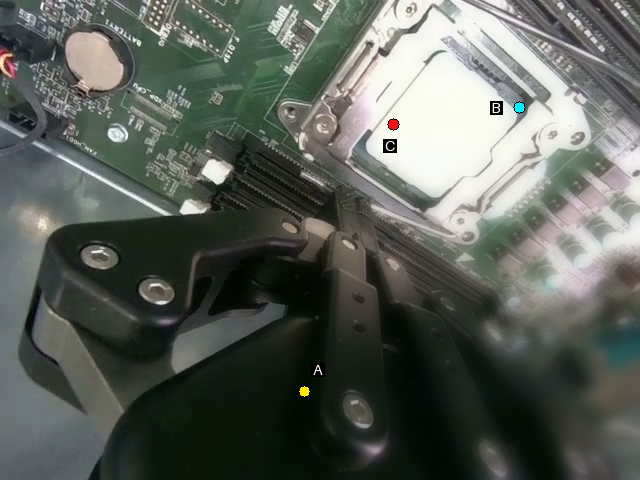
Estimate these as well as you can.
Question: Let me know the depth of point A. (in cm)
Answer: 6.9 centimeters

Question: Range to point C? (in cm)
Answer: 14.2 centimeters

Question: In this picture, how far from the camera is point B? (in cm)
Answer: 14.0 centimeters

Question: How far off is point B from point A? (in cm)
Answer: 12.6 centimeters

